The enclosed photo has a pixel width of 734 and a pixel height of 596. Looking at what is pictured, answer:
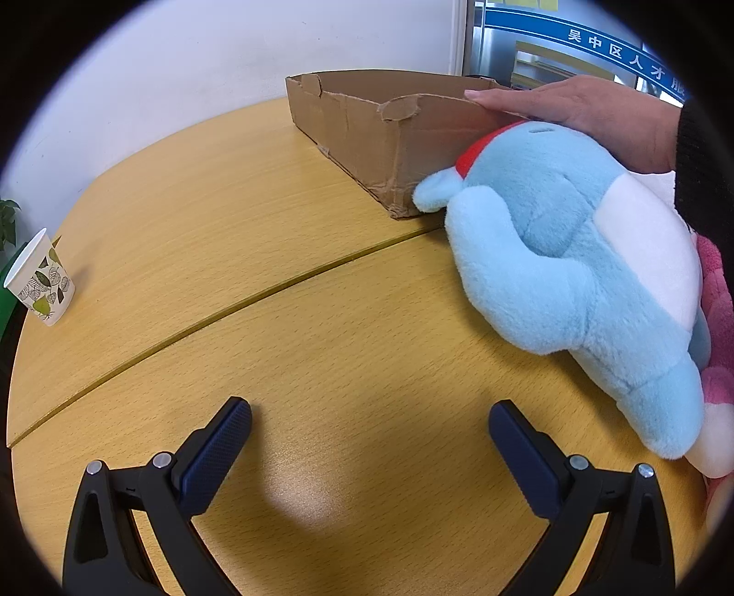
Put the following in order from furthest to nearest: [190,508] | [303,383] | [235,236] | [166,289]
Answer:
1. [235,236]
2. [166,289]
3. [303,383]
4. [190,508]

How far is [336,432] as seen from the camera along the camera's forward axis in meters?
0.117

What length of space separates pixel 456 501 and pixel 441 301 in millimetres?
106

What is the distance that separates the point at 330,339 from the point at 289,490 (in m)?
0.077

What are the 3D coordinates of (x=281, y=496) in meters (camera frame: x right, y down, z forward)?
(-0.037, 0.077, 0.099)

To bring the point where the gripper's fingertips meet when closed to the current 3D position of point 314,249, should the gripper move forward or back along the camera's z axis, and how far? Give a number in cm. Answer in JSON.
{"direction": "forward", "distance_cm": 4.6}

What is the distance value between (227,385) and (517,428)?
0.427ft

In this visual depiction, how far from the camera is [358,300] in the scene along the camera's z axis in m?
0.157

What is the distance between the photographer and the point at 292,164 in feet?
0.818

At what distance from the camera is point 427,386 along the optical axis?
130mm

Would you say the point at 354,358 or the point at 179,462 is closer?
the point at 179,462

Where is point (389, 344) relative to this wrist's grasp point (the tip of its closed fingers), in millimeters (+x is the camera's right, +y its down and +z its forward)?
(11, -20, 12)

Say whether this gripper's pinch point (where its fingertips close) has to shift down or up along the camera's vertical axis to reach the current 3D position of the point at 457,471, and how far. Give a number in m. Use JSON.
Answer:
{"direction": "down", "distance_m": 0.034}

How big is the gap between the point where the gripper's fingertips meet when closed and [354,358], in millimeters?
17

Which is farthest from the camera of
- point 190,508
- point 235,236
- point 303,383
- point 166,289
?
point 235,236

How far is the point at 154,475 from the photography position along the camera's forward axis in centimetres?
5.4

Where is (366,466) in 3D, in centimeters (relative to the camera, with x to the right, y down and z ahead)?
(-0.1, 6.5, 10.9)

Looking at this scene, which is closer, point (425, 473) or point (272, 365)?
point (425, 473)

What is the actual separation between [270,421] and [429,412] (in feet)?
0.241

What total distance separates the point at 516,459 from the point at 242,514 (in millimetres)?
114

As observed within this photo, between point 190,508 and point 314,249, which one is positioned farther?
point 314,249

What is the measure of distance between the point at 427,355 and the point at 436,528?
0.277 feet

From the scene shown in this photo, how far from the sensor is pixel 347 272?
16.7cm

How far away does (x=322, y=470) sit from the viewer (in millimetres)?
107

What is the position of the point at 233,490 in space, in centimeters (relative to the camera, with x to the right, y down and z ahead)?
(-6.0, 7.8, 9.7)

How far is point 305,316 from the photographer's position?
5.91 inches

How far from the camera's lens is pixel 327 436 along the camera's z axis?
11.6 centimetres
